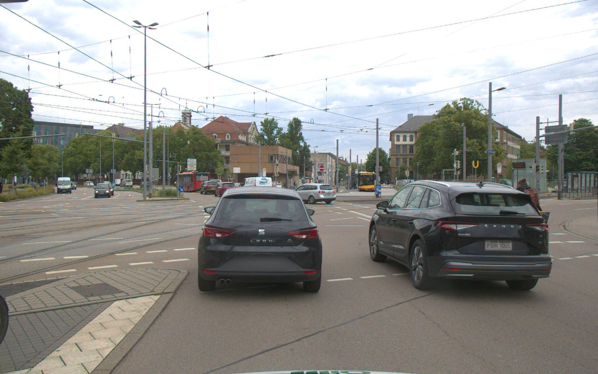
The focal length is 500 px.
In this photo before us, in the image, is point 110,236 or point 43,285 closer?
point 43,285

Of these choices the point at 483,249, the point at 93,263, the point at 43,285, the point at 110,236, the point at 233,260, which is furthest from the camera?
the point at 110,236

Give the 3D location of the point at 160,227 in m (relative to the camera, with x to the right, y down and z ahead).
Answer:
(-5.04, 1.44, 17.64)

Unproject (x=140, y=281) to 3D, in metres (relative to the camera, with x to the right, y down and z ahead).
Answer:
(-2.45, 1.39, 7.54)

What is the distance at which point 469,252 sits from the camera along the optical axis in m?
6.51

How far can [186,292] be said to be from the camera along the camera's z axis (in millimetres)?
6853

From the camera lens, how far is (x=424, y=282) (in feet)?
24.2

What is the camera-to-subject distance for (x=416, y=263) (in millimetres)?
7934

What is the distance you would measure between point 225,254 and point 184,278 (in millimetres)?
1775

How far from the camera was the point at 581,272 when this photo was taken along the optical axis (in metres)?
9.46

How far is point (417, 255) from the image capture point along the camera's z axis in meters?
7.82

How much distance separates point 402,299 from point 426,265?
2.38 feet

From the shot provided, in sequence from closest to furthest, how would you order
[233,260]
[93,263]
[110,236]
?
1. [233,260]
2. [93,263]
3. [110,236]

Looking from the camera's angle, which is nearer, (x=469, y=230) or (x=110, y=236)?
(x=469, y=230)

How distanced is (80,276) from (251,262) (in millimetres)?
3463

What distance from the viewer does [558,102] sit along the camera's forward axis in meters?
45.9

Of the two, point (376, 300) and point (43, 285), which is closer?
point (376, 300)

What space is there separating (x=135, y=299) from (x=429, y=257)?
4138 millimetres

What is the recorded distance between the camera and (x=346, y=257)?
10621mm

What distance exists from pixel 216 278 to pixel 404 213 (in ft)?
12.1

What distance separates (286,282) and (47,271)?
5.00m

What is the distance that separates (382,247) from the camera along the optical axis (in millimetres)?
9654

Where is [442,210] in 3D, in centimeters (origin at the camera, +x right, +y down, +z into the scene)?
(199, 36, 722)
